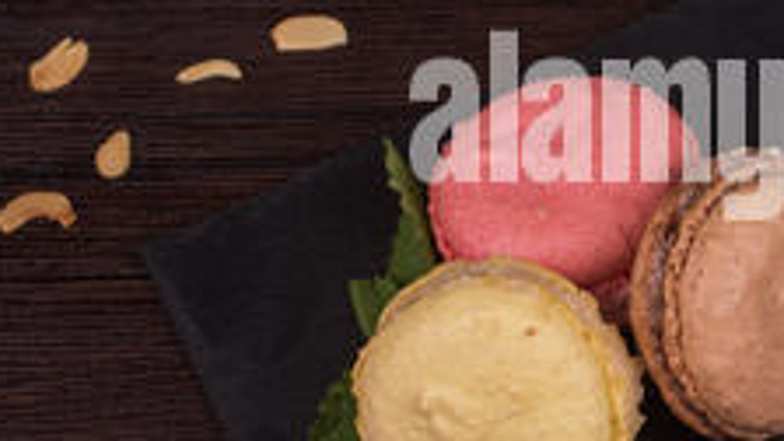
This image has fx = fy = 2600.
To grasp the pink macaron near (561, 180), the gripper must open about 1.7 inches.
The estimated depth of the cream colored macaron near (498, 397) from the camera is 15.5 inches.
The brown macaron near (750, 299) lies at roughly 15.8 inches from the camera.
